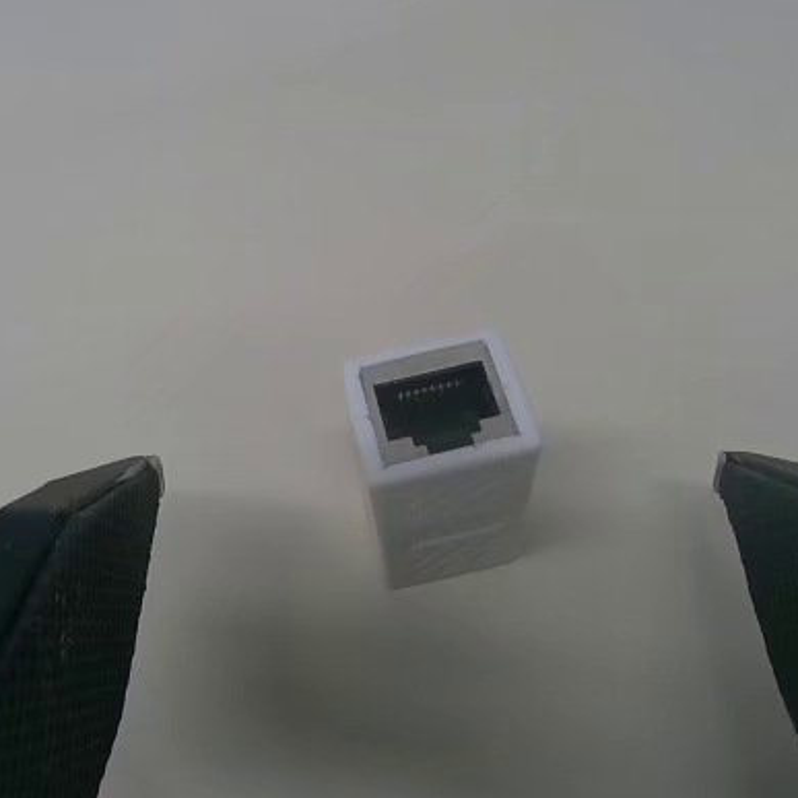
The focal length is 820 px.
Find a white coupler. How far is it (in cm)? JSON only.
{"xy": [444, 454], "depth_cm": 9.3}
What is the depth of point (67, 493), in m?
0.081
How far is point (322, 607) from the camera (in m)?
0.110
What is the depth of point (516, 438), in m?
0.093
